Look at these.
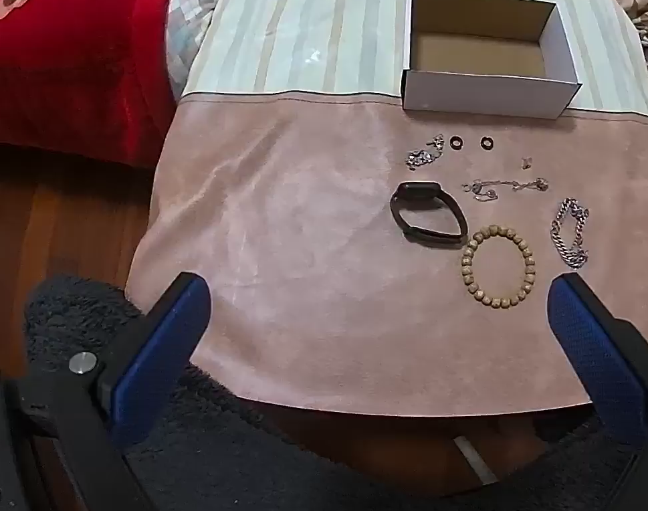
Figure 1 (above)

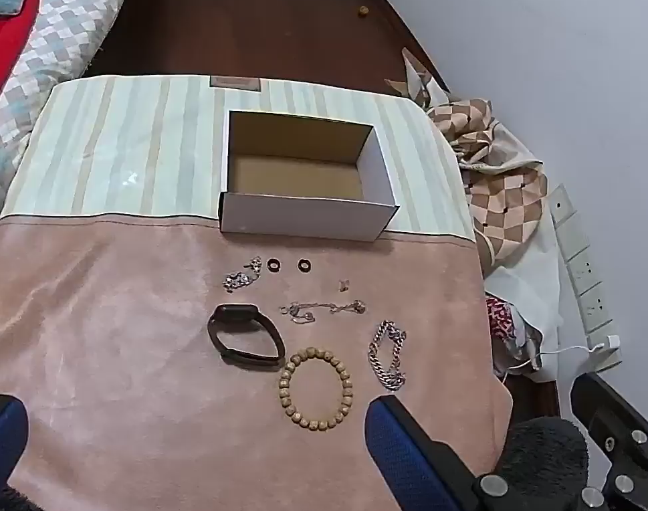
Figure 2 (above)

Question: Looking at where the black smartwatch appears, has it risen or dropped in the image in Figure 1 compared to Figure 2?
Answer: Risen

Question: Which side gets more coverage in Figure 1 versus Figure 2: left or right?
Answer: Left

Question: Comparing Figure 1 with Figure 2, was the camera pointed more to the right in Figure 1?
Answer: No

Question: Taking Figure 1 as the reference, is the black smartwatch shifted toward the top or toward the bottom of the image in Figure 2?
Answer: Toward the bottom

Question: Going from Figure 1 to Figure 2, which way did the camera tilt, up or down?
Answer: Up

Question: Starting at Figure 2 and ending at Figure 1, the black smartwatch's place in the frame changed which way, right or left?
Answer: Right

